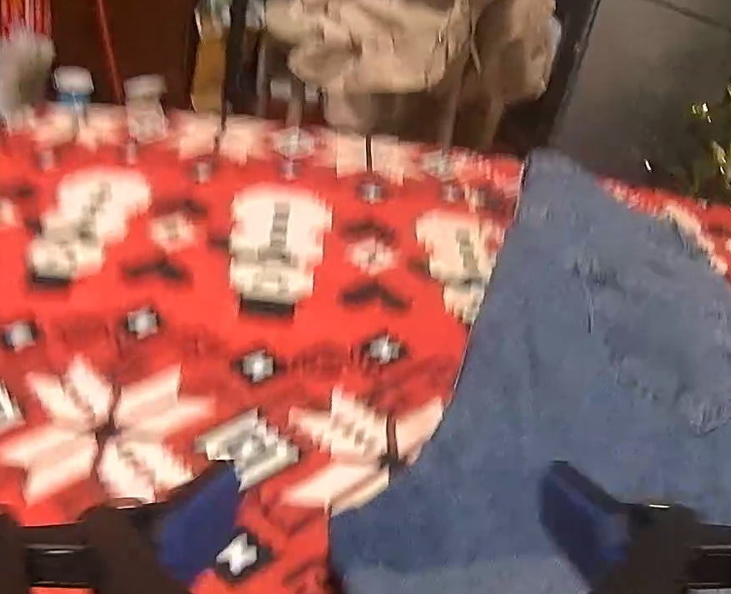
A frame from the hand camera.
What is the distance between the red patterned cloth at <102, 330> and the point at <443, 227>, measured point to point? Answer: about 25.5 cm
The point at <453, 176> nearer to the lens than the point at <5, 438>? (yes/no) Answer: no
